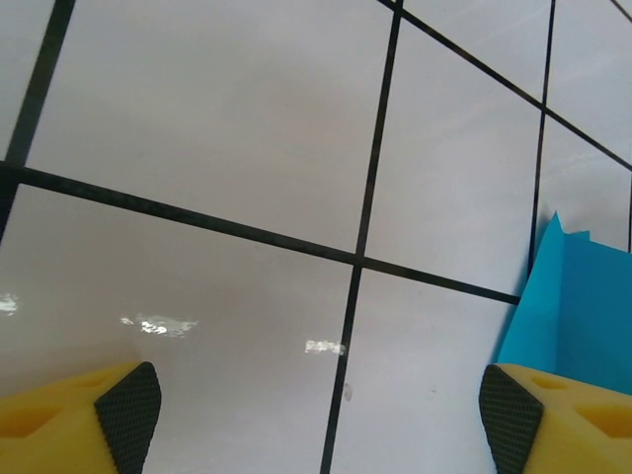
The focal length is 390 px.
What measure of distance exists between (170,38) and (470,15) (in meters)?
0.135

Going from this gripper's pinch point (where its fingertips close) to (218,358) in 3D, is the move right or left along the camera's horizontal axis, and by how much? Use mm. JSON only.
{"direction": "left", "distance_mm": 28}

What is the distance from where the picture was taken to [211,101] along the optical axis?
0.113 meters

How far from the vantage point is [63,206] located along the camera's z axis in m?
0.093

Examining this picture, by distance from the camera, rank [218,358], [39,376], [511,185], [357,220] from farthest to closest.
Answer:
1. [511,185]
2. [357,220]
3. [218,358]
4. [39,376]

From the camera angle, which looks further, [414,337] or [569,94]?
[569,94]

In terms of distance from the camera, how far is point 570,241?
19.7 cm

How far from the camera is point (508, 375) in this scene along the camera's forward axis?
0.082 m

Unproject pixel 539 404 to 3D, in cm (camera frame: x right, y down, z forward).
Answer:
(4.2, 3.0, 7.1)

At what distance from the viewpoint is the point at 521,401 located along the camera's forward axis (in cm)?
7.7

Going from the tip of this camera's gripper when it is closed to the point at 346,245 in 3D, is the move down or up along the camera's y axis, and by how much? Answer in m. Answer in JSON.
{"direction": "up", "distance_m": 0.032}

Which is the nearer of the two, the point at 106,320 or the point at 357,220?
the point at 106,320

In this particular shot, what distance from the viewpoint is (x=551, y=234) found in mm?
193

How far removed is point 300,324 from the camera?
0.123 m

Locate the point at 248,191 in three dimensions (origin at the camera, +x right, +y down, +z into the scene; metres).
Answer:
(-0.020, -0.014, 0.117)

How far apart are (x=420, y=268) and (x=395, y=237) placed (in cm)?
1.7

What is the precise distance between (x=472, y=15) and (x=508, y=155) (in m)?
0.065

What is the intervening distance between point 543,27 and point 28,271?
247 mm

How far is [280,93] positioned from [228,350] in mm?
80

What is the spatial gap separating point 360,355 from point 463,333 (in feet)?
0.171

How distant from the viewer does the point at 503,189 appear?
0.582 feet

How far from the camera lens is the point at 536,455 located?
0.072 metres

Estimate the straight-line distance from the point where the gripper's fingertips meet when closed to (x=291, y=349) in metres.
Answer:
0.029

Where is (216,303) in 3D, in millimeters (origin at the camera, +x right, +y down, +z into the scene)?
(-28, 18, 110)

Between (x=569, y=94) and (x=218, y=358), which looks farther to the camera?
(x=569, y=94)

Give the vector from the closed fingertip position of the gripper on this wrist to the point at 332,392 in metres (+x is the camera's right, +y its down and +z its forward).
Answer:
(0.005, 0.016, 0.034)

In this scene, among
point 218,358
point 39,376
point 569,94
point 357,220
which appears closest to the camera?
point 39,376
